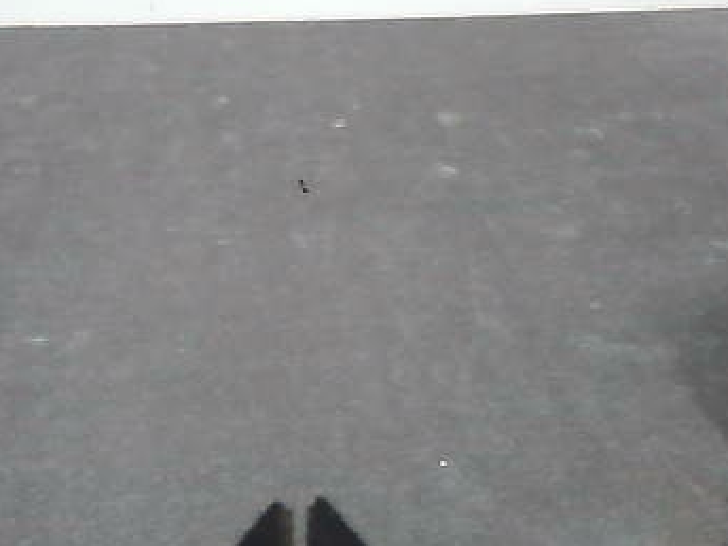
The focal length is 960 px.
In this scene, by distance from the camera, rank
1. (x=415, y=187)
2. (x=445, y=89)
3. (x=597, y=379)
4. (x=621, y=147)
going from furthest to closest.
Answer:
1. (x=445, y=89)
2. (x=621, y=147)
3. (x=415, y=187)
4. (x=597, y=379)

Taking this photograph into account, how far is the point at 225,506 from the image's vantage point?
0.936 feet

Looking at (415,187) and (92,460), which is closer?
(92,460)

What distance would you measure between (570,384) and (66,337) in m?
0.19

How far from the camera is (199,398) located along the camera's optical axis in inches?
12.95

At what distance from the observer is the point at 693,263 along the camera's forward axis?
0.42m

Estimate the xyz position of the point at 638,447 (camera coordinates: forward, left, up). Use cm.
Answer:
(31.8, -8.9, -5.7)

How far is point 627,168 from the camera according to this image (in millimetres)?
505

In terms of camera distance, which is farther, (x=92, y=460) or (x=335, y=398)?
(x=335, y=398)

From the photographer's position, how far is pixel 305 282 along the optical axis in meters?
0.40

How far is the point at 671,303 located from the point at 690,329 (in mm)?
18

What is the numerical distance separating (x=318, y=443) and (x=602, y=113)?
332 millimetres

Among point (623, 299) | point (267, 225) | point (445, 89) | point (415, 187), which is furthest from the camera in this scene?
point (445, 89)

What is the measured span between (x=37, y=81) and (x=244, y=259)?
0.26 meters

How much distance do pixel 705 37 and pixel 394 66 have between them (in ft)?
0.76

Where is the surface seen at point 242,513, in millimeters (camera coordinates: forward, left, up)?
(284, 36, -72)

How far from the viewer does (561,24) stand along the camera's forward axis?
71.3 centimetres

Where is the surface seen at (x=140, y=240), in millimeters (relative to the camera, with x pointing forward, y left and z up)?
(423, 99, 15)

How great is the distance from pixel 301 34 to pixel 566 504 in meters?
0.47

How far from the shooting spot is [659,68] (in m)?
0.64

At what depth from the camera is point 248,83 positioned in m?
0.59

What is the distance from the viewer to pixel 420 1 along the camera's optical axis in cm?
71.1

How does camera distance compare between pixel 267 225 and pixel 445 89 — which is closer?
pixel 267 225
